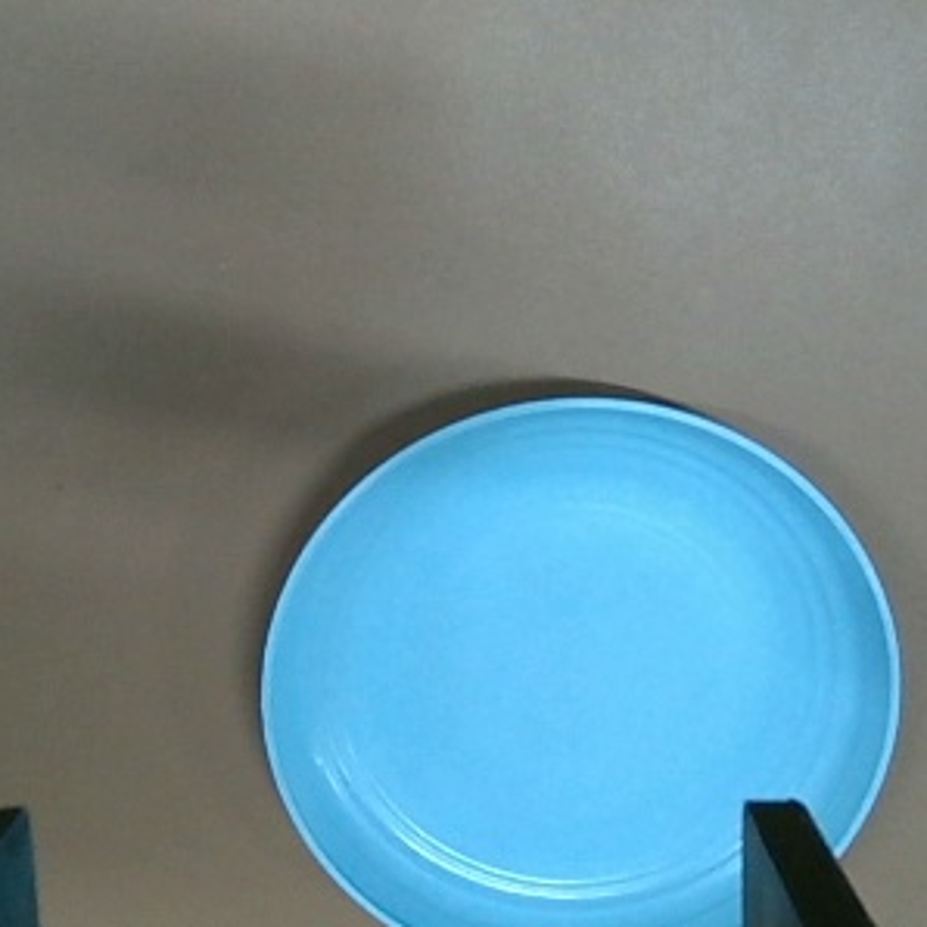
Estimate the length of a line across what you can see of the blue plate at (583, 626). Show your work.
Actual size: about 19.5 cm
Edge pixels: (265, 689), (897, 689)
Apparent size = 897 - 265 = 632 px
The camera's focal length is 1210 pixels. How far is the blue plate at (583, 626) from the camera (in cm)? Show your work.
Depth = focal length * actual size / apparent size = 1210 * 19.5 / 632 = 37.3 cm
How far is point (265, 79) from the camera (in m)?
0.357
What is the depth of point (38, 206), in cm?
36.4
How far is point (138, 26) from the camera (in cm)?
35.3
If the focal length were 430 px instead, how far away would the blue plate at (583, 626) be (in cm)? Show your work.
Depth = focal length * actual size / apparent size = 430 * 19.5 / 632 = 13.3 cm
